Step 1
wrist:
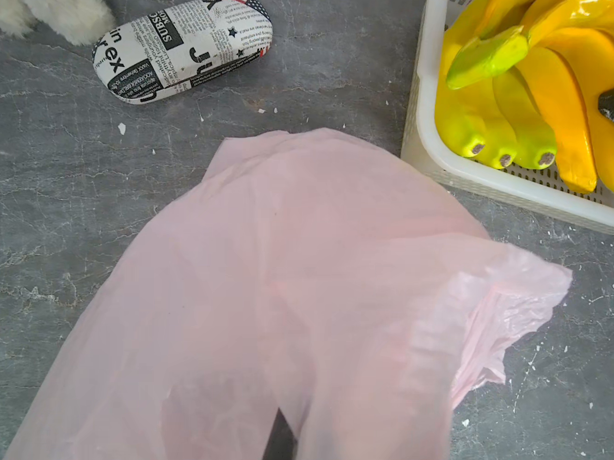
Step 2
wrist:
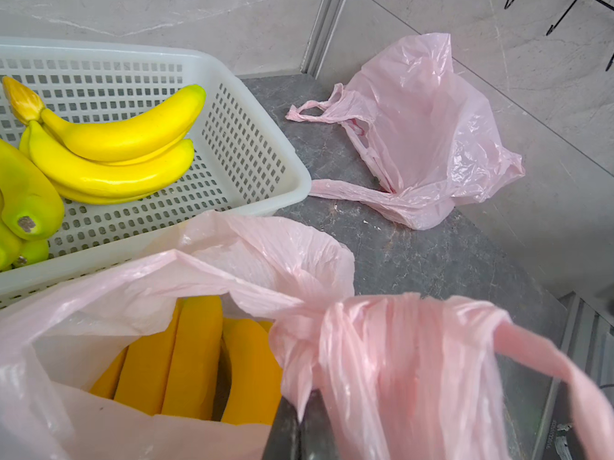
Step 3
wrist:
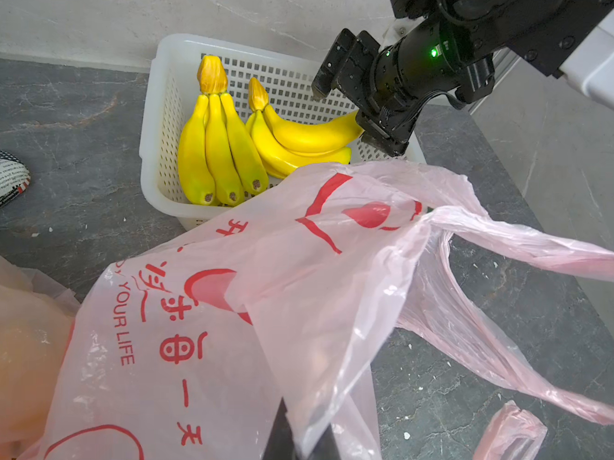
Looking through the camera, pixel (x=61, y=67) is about 45.0 cm away.
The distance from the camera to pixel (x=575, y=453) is 41.7 cm.
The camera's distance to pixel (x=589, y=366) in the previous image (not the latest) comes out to 47.9 cm.
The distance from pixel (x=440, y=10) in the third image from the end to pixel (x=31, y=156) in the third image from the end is 35.8 cm.
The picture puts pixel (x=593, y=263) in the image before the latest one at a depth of 55.7 cm.
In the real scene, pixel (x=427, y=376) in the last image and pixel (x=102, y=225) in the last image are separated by 43.9 cm, point to point.
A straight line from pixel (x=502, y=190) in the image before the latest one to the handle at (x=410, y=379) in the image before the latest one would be 65.5 cm long.
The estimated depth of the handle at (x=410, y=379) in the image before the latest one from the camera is 7.9 cm.
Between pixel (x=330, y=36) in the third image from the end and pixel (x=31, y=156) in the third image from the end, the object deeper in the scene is pixel (x=330, y=36) in the third image from the end.
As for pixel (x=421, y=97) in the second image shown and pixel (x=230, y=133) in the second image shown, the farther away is pixel (x=421, y=97) in the second image shown.
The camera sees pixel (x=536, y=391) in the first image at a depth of 33.0 cm.
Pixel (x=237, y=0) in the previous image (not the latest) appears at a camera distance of 56.2 cm.
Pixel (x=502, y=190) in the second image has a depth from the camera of 61.7 cm.
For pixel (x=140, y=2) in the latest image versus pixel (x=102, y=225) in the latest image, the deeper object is pixel (x=140, y=2) in the latest image.
